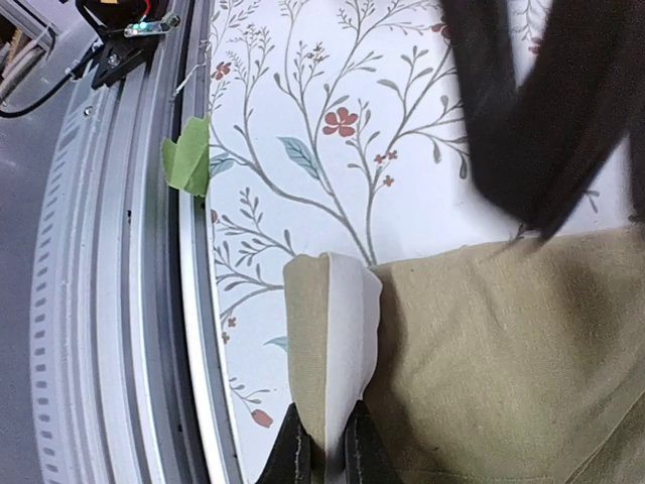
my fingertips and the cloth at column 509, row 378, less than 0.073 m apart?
yes
